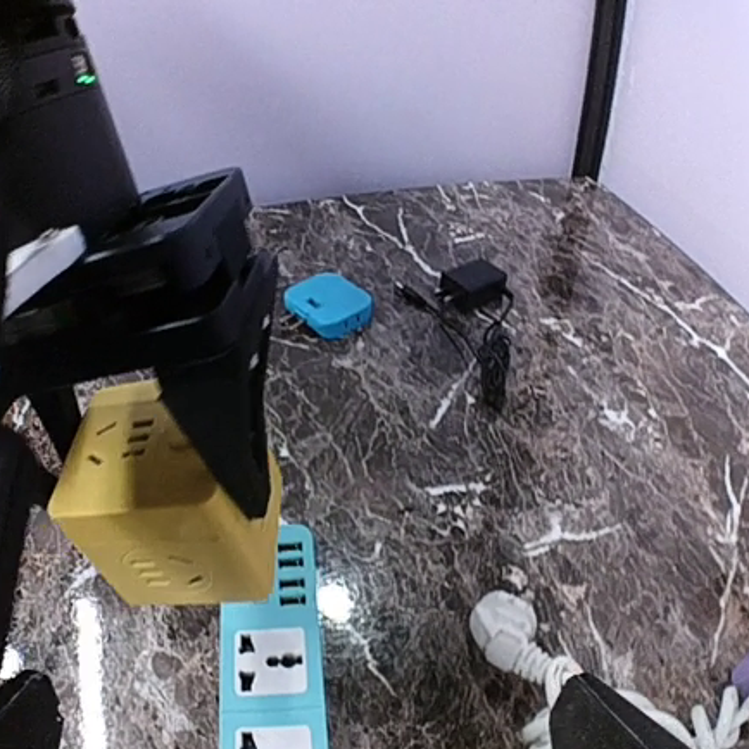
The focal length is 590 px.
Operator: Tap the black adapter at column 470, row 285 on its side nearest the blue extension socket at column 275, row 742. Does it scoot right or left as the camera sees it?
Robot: Right
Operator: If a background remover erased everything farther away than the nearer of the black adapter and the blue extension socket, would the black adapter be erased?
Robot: Yes
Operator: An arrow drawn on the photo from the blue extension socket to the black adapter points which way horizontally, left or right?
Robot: Right
